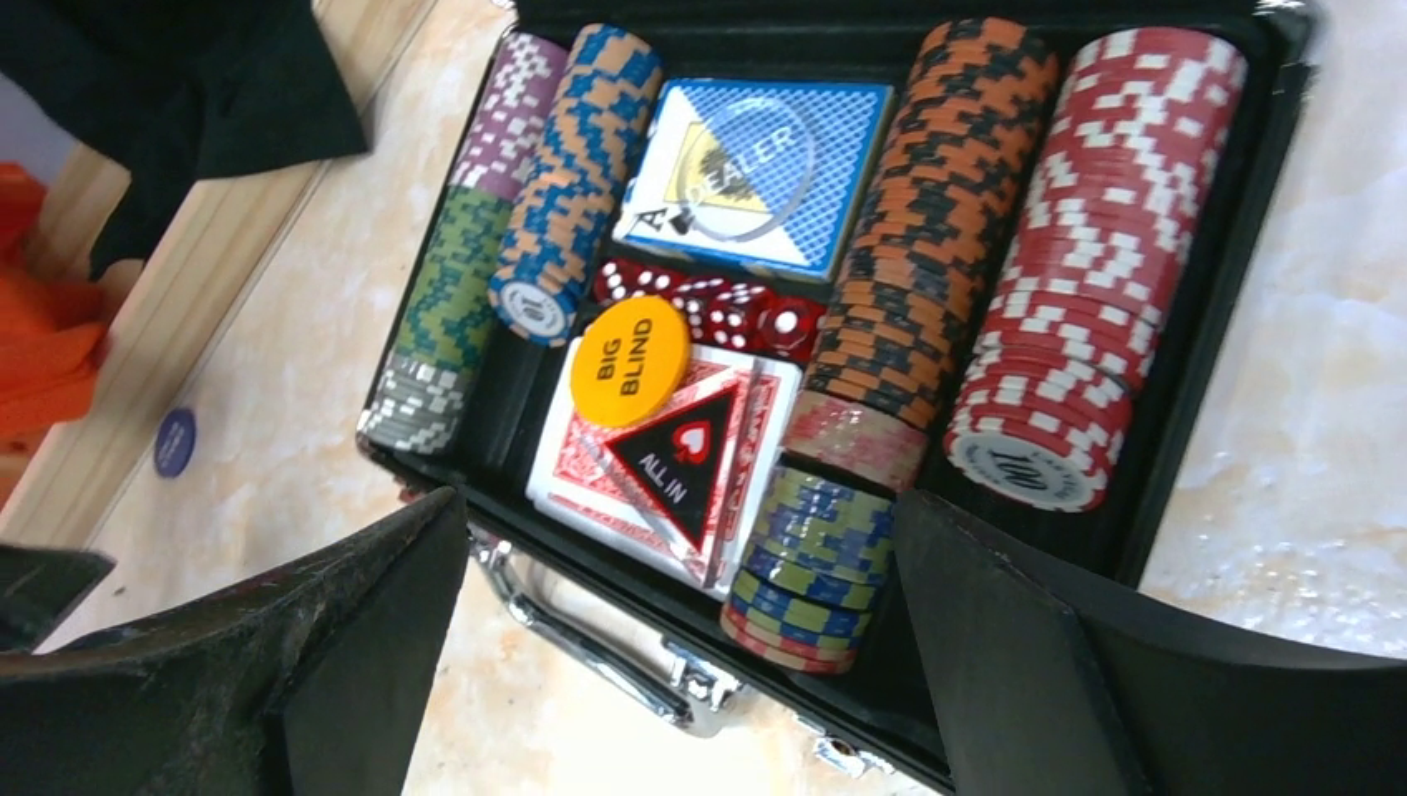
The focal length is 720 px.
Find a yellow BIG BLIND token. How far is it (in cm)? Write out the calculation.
Position in the image: (632, 355)
Opposite edges: (606, 426), (655, 297)
Size in the image = √((655 − 606)² + (426 − 297)²) = 138 px
Real size ≈ 4.7 cm
Distance from the camera = focal length × real size ÷ size in the image = 720 × 4.7 ÷ 138 = 24.5 cm
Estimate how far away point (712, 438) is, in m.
0.226
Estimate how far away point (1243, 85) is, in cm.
16.9
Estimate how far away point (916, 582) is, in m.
0.136
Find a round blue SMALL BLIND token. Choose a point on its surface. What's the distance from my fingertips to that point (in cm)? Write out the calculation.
Where the fingertips would meet: at (684, 502), depth ≈ 14.9 cm
Round blue SMALL BLIND token: at (178, 423), depth ≈ 47.7 cm
Ahead = object depth − fingertip depth = 47.7 − 14.9 = 32.8 cm
Right of the fingertips ≈ -35.0 cm
Down from the fingertips ≈ -0.6 cm
Distance = √(ahead² + right² + down²) = √(32.8² + (-35.0)² + (-0.6)²) = 48.0 cm
